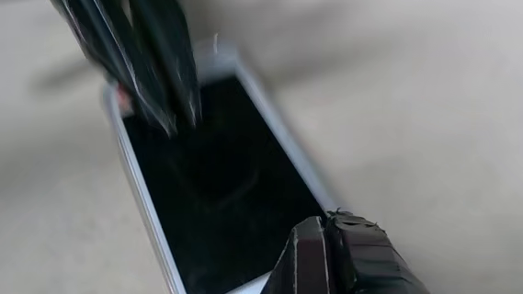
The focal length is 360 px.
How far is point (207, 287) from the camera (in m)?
0.112
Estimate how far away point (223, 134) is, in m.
0.136
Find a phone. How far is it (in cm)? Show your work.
Pixel: (223, 189)
Edge pixels: (147, 227), (312, 165)
Size in pixels = √((312 - 147)² + (227 - 165)²) = 176 px
Actual size ≈ 6.1 cm
Depth = focal length · actual size / size in pixels = 360 · 6.1 / 176 = 12.5 cm
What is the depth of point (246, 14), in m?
0.167
